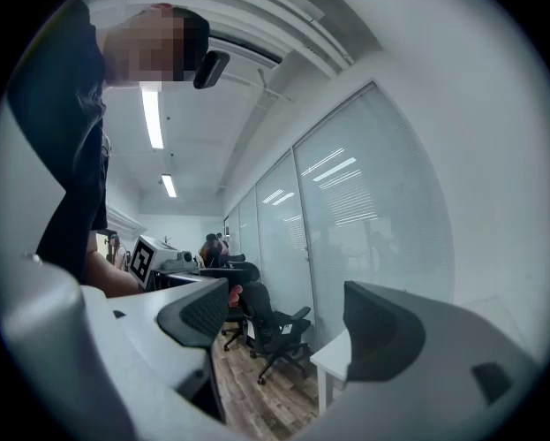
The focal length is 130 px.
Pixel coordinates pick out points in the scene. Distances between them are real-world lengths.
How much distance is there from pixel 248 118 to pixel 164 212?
13.088 feet

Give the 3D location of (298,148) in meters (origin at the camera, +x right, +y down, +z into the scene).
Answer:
(0.267, -0.811, 1.382)

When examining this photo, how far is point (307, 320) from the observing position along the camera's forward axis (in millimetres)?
1080

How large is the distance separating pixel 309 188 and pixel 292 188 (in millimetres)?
251

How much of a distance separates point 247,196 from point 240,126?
4.576 ft

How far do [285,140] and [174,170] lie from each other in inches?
128.74

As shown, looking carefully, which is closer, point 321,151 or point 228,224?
point 321,151

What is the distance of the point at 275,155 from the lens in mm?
1768

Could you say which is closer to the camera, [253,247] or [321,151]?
[321,151]

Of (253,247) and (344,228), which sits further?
(253,247)

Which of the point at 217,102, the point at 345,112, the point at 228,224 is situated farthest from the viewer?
the point at 228,224

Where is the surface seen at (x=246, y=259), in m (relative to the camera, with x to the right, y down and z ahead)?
(-0.562, 0.771, 2.566)

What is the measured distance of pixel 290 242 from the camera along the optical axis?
1458 millimetres

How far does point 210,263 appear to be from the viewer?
206.7 centimetres

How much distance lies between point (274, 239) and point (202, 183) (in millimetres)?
3550

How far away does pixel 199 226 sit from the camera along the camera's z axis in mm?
4254

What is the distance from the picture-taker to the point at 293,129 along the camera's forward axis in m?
1.438

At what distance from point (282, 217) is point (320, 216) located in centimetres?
56.1

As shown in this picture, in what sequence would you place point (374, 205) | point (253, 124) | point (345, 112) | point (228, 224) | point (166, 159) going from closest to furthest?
point (374, 205)
point (345, 112)
point (253, 124)
point (166, 159)
point (228, 224)

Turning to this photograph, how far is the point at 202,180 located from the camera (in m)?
3.813

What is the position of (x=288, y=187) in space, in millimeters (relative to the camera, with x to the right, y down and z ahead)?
(154, -383, 1522)

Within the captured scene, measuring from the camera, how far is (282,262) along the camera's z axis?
1556 millimetres

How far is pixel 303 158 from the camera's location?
1.327 m
